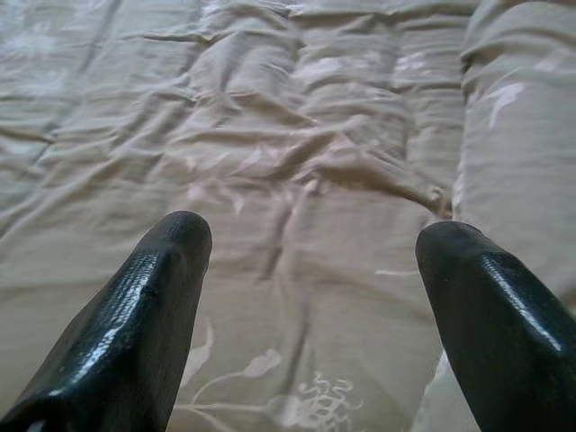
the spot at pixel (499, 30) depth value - 17.0 inches
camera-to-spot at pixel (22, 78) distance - 19.5 inches
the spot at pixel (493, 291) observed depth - 2.6 inches
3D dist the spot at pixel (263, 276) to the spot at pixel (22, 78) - 17.7 inches
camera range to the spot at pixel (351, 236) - 14.3 inches
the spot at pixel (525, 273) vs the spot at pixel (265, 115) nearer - the spot at pixel (525, 273)
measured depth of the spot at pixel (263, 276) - 13.5 inches
